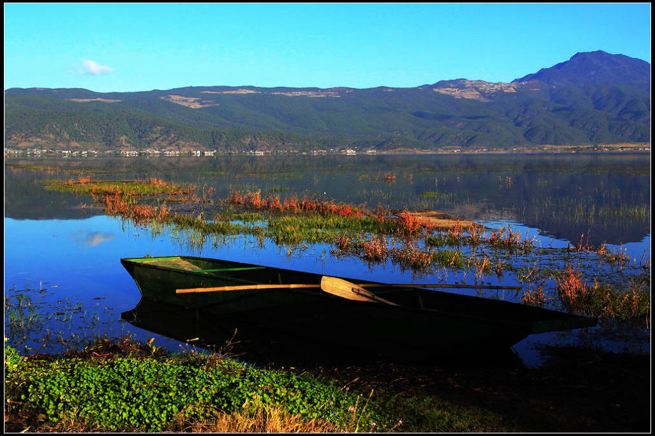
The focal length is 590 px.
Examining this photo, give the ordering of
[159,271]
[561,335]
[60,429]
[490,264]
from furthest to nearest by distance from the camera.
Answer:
[490,264] → [159,271] → [561,335] → [60,429]

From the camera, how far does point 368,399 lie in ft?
25.0

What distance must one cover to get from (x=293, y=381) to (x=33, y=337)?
615cm

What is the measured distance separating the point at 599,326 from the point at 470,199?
28.7 m

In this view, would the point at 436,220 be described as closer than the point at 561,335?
No

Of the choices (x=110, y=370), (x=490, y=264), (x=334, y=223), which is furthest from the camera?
(x=334, y=223)

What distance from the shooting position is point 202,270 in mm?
13742

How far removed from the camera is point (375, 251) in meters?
19.0

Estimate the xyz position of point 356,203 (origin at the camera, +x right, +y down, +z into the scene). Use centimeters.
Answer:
(186, -92, 3794)

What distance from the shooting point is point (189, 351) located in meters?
10.8

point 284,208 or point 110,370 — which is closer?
point 110,370

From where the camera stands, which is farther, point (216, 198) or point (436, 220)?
point (216, 198)

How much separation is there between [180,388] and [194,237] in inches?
630

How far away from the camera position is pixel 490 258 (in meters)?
18.5

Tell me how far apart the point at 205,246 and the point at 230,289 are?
34.4ft

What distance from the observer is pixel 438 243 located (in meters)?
20.9

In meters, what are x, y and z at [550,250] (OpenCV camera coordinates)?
(7.63, 1.13, 20.08)

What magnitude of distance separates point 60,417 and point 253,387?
7.37ft

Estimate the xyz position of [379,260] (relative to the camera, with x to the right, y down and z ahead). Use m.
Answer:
(1.66, 1.36, 18.73)

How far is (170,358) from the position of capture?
10.1 metres

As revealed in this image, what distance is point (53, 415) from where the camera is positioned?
688 centimetres

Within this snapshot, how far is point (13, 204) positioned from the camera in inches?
1415

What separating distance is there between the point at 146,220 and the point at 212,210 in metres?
4.76
